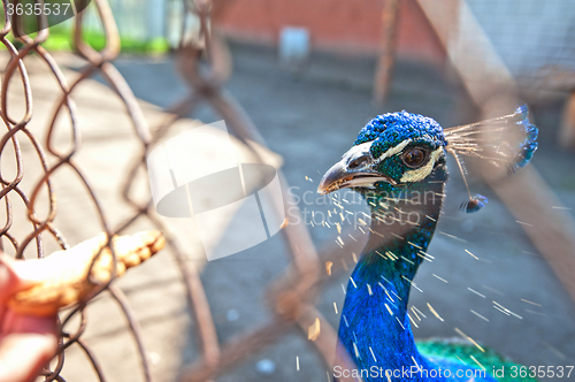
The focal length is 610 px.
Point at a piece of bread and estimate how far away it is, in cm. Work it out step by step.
Location: (78, 268)
Opposite edges: (10, 308), (160, 232)
Apparent span = sqrt((160 - 10)^2 + (308 - 232)^2) = 168 px
True span ≈ 7.5 cm
Distance from the camera = focal length * true span / apparent span = 610 * 7.5 / 168 = 27.2 cm
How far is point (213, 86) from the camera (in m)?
0.364
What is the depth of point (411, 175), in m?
0.297
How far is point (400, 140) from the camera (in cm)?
28.5
